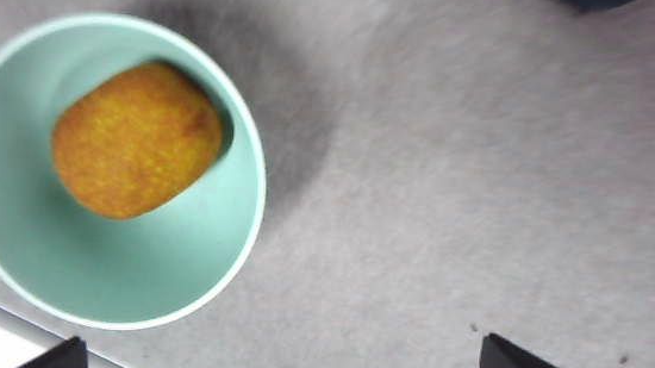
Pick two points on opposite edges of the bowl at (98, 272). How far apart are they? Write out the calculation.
True size ≈ 12.1 cm
Edges: (108, 14), (108, 328)
Size in the image = 328 − 14 = 314 px
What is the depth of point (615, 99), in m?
0.238
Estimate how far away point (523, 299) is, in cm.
26.0
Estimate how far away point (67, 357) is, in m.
0.114
